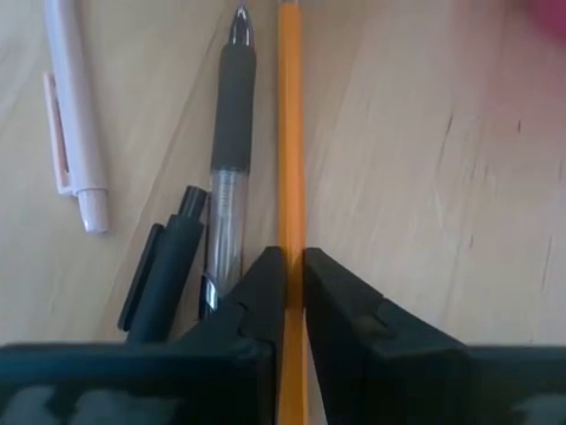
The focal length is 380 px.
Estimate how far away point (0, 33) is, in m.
0.108
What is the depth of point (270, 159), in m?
0.109
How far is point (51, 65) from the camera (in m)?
0.107
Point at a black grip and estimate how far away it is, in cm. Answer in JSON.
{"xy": [234, 125], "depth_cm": 10.4}
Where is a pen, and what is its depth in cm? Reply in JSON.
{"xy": [76, 157], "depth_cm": 9.8}
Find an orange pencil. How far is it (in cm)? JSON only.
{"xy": [294, 394], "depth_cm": 9.6}
